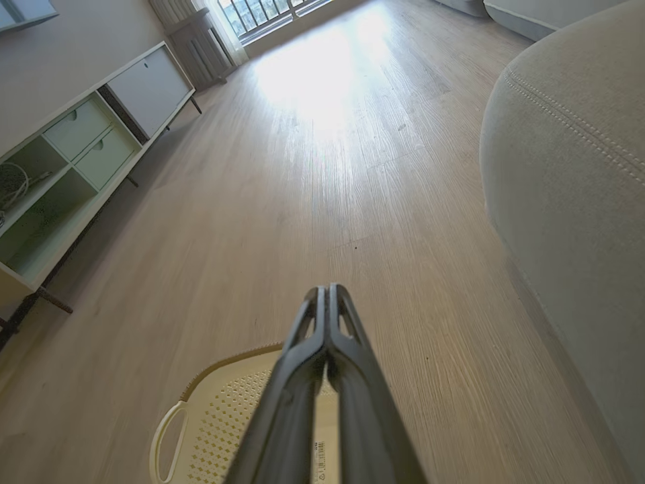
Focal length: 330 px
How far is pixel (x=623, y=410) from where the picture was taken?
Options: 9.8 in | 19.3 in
9.8 in
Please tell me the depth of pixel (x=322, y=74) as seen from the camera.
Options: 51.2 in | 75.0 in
75.0 in
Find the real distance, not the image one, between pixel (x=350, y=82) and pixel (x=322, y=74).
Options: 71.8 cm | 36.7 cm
36.7 cm
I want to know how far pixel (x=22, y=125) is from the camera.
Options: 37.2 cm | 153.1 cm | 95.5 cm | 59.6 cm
153.1 cm
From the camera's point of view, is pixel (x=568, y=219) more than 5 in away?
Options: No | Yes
Yes
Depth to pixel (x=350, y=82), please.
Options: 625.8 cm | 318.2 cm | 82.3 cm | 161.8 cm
161.8 cm
